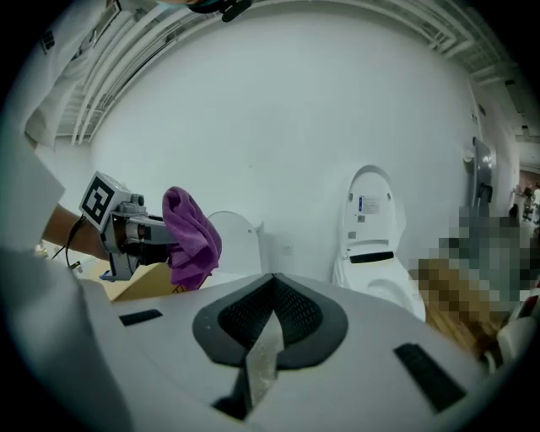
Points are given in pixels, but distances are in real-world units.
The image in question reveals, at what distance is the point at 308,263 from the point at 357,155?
0.818 meters

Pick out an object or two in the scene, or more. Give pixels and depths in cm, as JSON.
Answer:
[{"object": "cloth", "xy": [192, 236], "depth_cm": 16.0}]

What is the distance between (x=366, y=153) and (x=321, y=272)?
90.9cm

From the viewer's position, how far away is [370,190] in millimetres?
624

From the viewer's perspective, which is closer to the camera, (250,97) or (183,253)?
(183,253)

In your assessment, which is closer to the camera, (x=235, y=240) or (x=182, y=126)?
(x=235, y=240)

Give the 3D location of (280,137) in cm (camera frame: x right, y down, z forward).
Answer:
(5.5, -45.8, 70.0)

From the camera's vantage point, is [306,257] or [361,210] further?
[306,257]

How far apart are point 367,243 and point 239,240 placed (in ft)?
2.458

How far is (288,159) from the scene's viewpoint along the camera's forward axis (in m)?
0.730

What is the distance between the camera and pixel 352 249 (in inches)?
25.65

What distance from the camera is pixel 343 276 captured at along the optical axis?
575 mm

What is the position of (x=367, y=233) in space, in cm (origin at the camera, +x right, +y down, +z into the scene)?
(56.8, 12.2, 64.1)

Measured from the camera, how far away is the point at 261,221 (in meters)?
0.760

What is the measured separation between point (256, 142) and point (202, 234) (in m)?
0.724

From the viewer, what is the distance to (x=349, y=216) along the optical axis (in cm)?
65.7

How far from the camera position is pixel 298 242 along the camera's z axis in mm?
869

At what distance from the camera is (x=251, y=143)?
0.736 m
